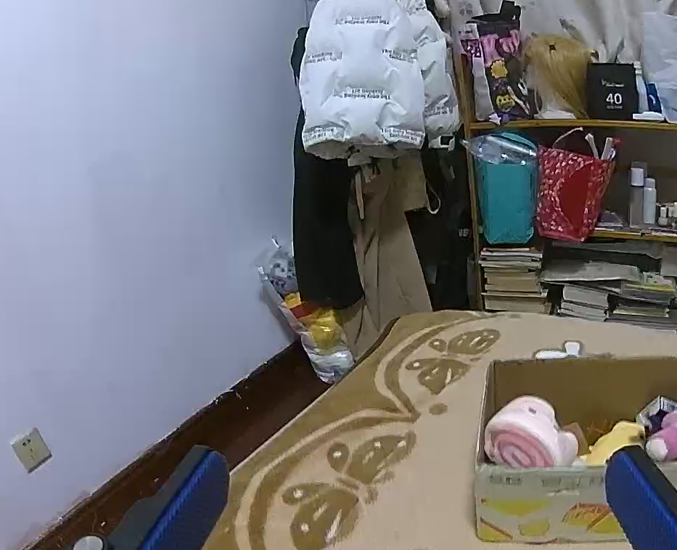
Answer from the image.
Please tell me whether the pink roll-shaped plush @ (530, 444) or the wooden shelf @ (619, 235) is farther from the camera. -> the wooden shelf
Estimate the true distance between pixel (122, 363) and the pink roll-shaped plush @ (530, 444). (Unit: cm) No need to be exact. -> 106cm
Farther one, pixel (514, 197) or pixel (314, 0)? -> pixel (314, 0)
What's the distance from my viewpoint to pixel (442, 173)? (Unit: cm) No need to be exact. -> 143cm
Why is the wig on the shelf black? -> The wig on the shelf is blonde, not black.
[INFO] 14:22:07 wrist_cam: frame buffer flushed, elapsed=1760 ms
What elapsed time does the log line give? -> 1760 ms
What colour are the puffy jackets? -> White with dark lettering
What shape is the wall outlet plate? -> The outlet plate is roughly square.
